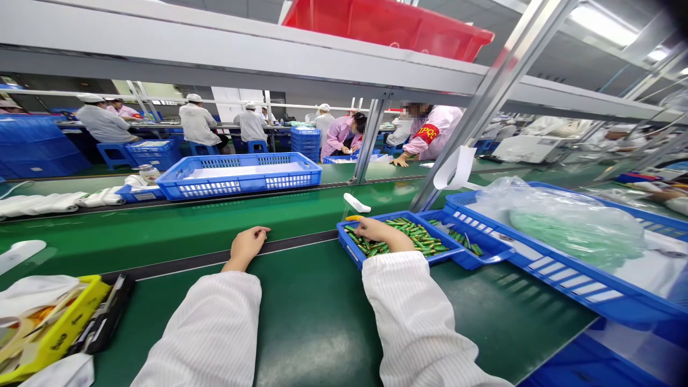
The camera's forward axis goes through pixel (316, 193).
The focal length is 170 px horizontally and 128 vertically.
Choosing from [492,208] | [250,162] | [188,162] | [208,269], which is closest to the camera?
[208,269]

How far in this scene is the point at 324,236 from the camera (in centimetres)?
46.8

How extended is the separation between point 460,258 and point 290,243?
41.7cm

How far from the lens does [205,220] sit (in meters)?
0.576

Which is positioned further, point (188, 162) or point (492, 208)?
point (188, 162)

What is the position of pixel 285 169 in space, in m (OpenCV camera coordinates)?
(-0.197, -0.202, 1.052)

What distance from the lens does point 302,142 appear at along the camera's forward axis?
9.753ft

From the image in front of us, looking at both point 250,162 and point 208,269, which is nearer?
point 208,269

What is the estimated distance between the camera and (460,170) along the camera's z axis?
0.381 metres

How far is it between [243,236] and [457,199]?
2.145 feet

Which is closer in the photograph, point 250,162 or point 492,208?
point 492,208

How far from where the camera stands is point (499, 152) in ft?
5.961

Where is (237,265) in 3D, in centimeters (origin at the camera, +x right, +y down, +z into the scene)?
(-16.2, 19.3, 34.0)

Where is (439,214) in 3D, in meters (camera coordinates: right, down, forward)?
(0.403, 0.088, 0.552)

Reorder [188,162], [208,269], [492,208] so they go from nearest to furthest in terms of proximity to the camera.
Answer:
[208,269] < [492,208] < [188,162]

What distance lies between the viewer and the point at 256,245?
38.7cm

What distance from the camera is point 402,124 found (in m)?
4.154

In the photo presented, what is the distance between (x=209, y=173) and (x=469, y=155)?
1.029m

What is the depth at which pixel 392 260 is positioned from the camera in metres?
0.265

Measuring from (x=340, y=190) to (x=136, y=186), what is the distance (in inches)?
31.97

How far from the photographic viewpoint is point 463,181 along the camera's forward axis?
15.39 inches

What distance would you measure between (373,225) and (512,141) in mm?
2397

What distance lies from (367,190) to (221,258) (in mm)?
1487
